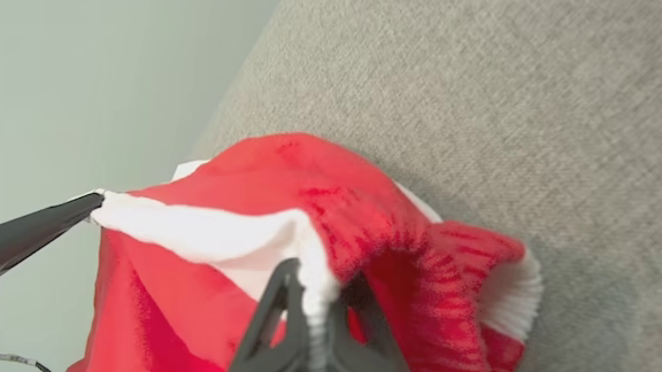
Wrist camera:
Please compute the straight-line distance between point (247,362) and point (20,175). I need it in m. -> 0.738 m
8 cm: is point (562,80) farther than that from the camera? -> yes
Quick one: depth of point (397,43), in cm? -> 17.7 cm
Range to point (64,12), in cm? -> 58.0 cm
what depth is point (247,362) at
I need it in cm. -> 7.7 cm
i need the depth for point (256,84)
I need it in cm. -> 26.5 cm
